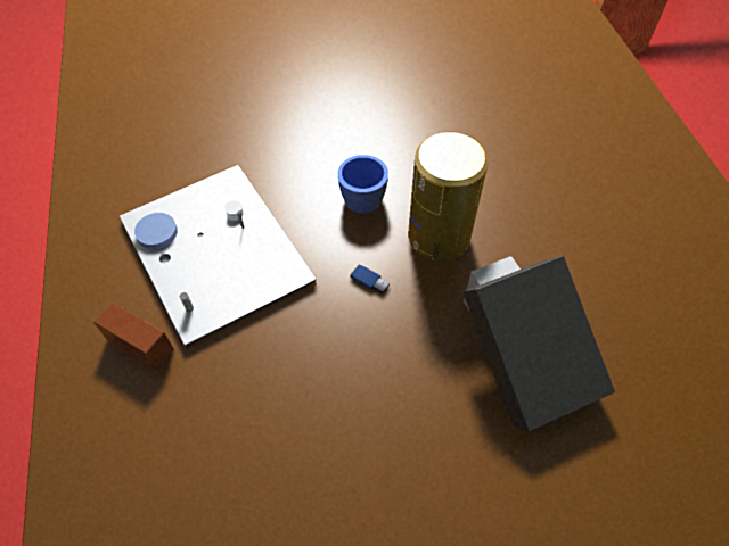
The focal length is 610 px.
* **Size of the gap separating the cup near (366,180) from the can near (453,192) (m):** 0.04
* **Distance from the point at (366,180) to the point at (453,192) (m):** 0.16
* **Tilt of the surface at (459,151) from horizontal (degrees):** 0
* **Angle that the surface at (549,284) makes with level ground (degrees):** 30
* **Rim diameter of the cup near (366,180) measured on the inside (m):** 0.04
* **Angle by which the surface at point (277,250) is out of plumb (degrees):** 90
